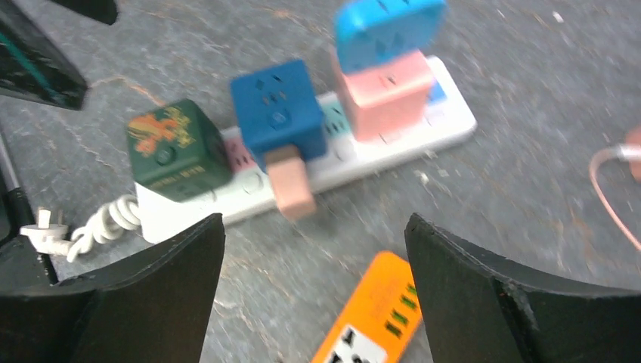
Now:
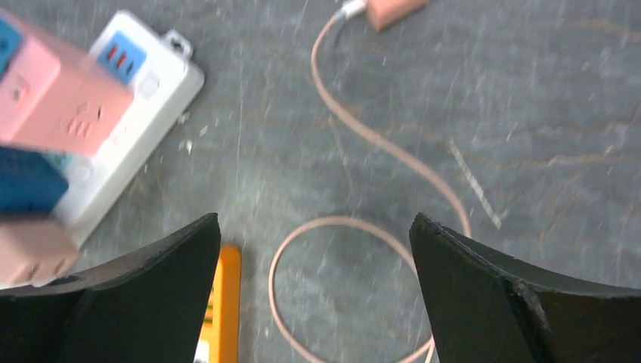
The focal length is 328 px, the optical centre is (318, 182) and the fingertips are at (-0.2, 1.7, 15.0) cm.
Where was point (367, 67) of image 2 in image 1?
[613, 203]
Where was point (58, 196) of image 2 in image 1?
[316, 155]
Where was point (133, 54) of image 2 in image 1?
[434, 92]
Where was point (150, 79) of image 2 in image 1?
[438, 116]
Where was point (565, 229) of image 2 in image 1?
out of view
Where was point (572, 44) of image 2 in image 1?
out of view
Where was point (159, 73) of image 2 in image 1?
[445, 116]
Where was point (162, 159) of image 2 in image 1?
[397, 175]
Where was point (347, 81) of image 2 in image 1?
[588, 204]
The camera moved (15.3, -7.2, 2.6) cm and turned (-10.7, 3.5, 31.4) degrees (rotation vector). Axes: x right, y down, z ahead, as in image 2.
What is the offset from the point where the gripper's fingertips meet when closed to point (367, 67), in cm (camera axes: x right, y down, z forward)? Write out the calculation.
In image 1: (613, 203)
Lens distortion: small
Corrected for the turn = (613, 203) rotated by (10.7, -3.5, -31.4) degrees = (545, -7)
Disparity in x = 545 − 367 = 178 px
Pixels from centre = 545 − 318 = 227 px
Depth = (focal length × move right − pixels from centre × move ahead) / disparity = (328 × 15.3 − 227 × 2.6) / 178 = (5018.4 − 590.2) / 178 = 4428.2 / 178 = 24.9 cm
Right of the camera = (x − centre x) × depth / focal length = (367 − 318) × 24.9 / 328 = 3.7 cm
Down from the camera = (y − centre y) × depth / focal length = (67 − 182) × 24.9 / 328 = -8.7 cm
Offset = (right, down, depth) − fingertips = (3.7, -8.7, 24.9) − (-0.2, 1.7, 15.0) = (3.9, -10.4, 9.9) cm
Would closing now pinch that exact spot? no
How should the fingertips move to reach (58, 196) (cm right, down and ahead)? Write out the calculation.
In image 1: (316, 155)
Lens distortion: small
Corrected for the turn = (316, 155) rotated by (10.7, -3.5, -31.4) degrees = (265, 105)
Disparity in x = 265 − 58 = 207 px
Pixels from centre = 265 − 318 = -53 px
Depth = (focal length × move right − pixels from centre × move ahead) / disparity = (328 × 15.3 − (-53) × 2.6) / 207 = (5018.4 − (-137.8)) / 207 = 5156.2 / 207 = 24.9 cm
Right of the camera ≈ -20.0 cm
Down from the camera ≈ 1.0 cm
Offset = (right, down, depth) − fingertips = (-20.0, 1.0, 24.9) − (-0.2, 1.7, 15.0) = (-19.8, -0.7, 9.9) cm
Would closing now pinch that exact spot? no
